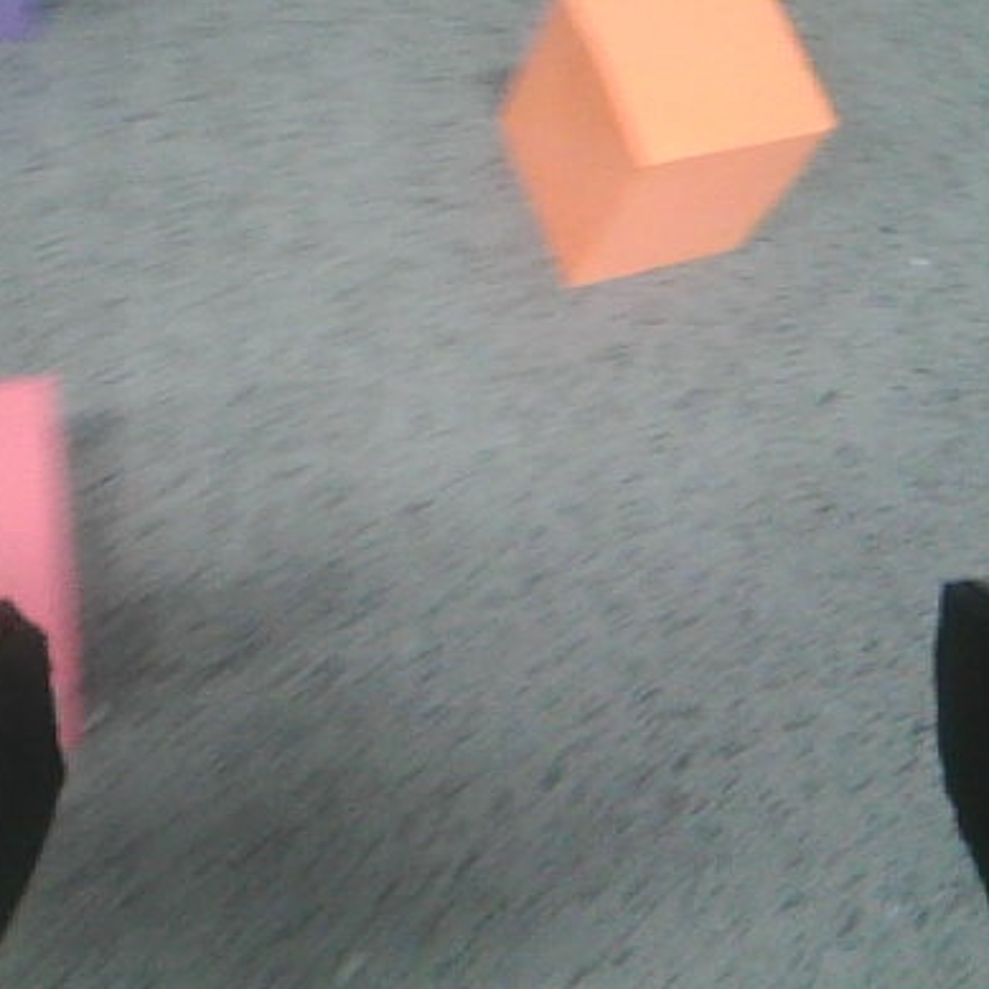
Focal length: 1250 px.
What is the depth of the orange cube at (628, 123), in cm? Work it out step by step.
True size: about 8.5 cm
Edge pixels: (519, 172), (803, 46)
Size in the image = sqrt((803 - 519)^2 + (172 - 46)^2) = 311 px
Depth = focal length * true size / size in the image = 1250 * 8.5 / 311 = 34.2 cm
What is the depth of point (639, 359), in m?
0.354
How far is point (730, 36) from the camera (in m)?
0.327
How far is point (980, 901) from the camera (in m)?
0.314
